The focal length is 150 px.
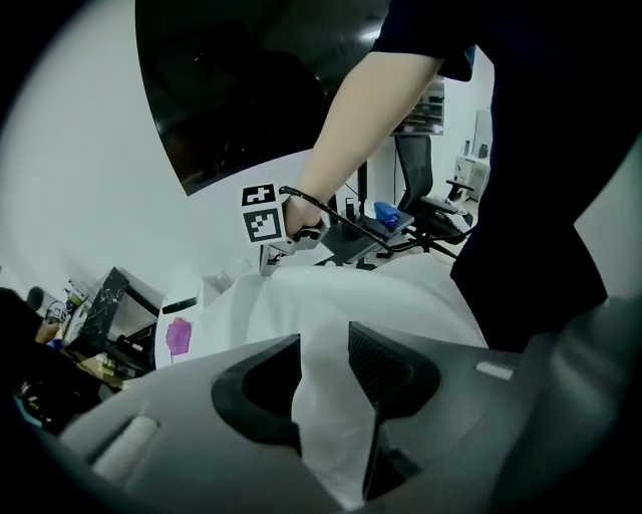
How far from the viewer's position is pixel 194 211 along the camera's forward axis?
0.634 m

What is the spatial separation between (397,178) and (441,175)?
0.955 metres

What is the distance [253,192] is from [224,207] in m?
0.669

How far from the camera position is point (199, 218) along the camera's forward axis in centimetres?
66.5

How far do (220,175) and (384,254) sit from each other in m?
1.337

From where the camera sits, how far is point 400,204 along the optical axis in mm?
1069

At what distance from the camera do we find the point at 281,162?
738mm

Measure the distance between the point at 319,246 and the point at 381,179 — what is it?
734 millimetres

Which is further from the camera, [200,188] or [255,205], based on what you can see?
[200,188]

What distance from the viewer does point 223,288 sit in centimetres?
94.3

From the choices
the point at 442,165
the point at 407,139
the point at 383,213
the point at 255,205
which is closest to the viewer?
the point at 255,205

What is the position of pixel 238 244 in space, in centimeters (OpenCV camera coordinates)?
(-53.4, -4.6, 86.2)

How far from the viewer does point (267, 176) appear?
2.432ft

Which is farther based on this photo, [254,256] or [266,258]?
[254,256]

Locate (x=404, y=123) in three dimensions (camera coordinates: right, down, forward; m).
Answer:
(0.334, -0.534, 0.476)

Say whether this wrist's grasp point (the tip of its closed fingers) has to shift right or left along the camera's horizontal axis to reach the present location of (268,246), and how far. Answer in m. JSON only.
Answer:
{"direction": "left", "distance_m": 0.107}

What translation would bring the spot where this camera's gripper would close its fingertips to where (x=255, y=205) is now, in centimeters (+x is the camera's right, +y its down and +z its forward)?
(-10.7, -12.0, 8.9)

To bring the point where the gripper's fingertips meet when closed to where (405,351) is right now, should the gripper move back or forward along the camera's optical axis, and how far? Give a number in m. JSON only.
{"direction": "back", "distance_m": 0.058}

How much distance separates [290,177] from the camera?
0.807 meters

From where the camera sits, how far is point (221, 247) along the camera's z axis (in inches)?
32.04

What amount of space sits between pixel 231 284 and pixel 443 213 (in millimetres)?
1601

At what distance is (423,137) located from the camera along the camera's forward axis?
0.907m

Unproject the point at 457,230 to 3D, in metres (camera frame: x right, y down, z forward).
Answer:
(0.896, -0.144, 0.823)

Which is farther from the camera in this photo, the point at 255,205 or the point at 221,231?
the point at 221,231

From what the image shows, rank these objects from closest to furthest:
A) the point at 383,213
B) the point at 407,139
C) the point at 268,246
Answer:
the point at 268,246 < the point at 383,213 < the point at 407,139

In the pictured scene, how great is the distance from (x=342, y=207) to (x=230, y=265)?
86.8cm

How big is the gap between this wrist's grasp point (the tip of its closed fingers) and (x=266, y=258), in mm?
208
